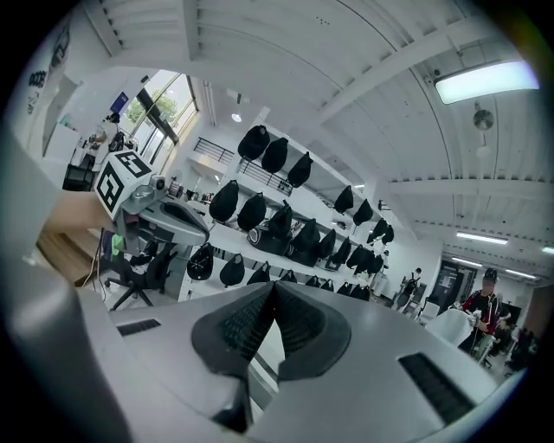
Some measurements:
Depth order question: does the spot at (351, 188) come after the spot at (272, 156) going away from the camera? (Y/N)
Y
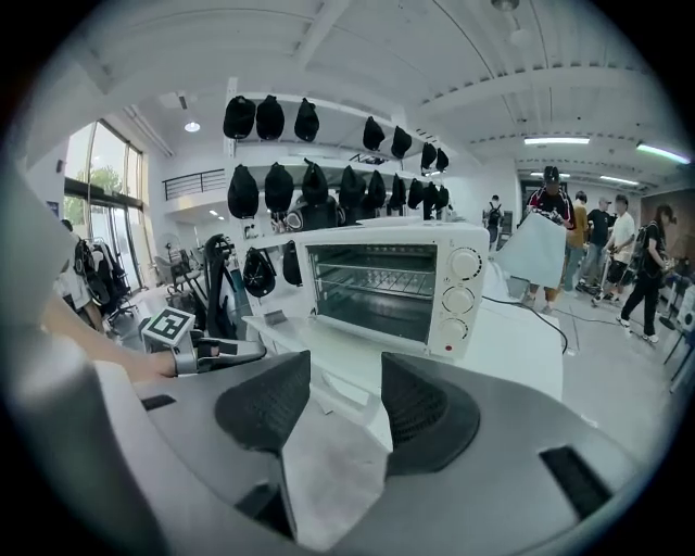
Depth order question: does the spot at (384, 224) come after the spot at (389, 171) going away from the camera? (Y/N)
N
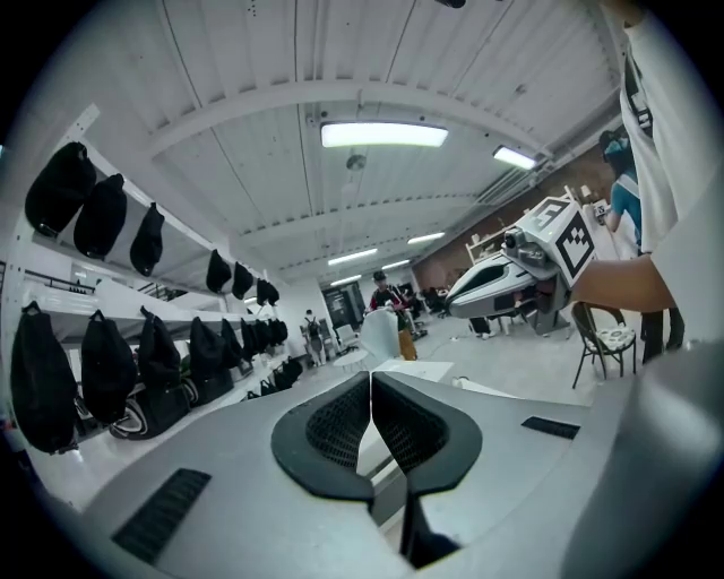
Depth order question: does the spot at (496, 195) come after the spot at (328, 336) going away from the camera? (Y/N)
N
